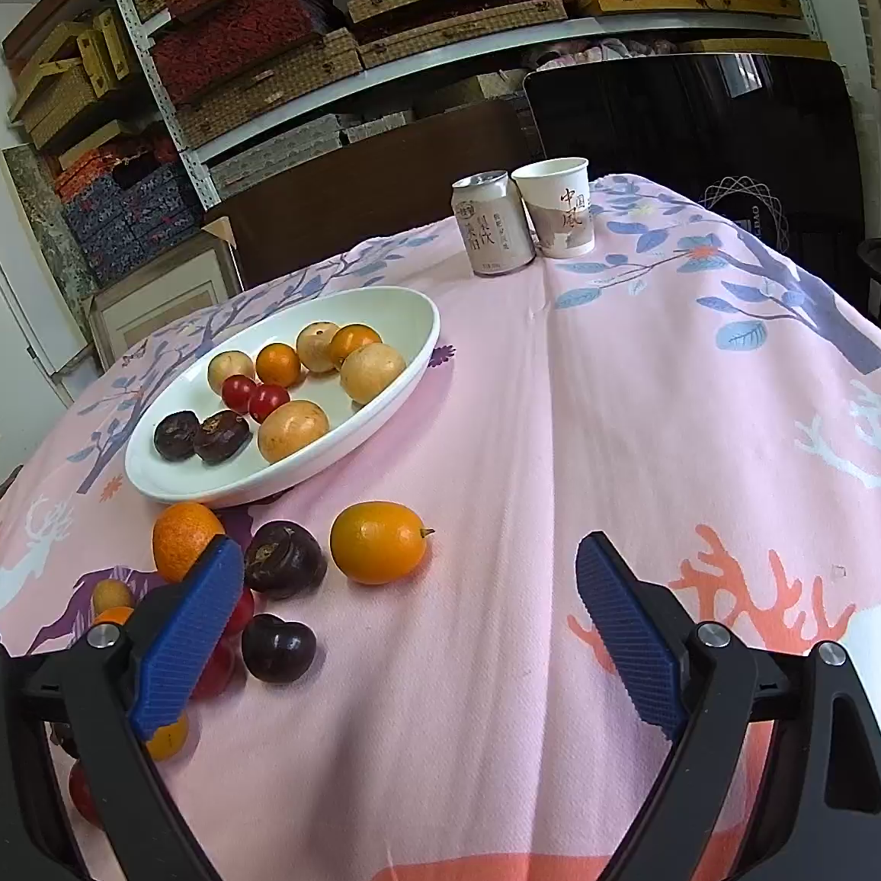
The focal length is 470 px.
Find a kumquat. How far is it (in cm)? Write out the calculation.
Location: (379, 543)
Edges: (329, 540), (427, 547)
Apparent size = √((427 − 329)² + (547 − 540)²) = 98 px
True size ≈ 4.1 cm
Depth = focal length × true size / apparent size = 470 × 4.1 / 98 = 19.7 cm
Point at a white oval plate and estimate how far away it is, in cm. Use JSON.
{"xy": [408, 320], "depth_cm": 34.7}
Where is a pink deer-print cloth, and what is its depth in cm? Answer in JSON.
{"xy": [637, 427], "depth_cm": 20.6}
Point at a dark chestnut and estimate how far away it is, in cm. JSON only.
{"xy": [284, 558], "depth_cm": 19.8}
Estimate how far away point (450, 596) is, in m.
0.18
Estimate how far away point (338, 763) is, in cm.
13.2
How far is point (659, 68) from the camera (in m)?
0.74
